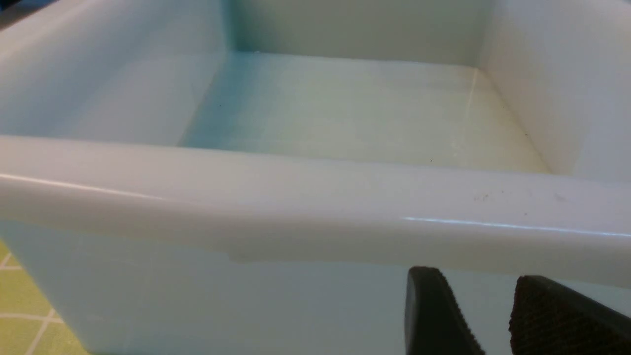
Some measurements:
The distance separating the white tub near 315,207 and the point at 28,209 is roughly 8 cm.
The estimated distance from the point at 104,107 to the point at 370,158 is 21 cm.
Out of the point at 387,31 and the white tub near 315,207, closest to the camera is the white tub near 315,207.
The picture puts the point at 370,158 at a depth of 39 cm.
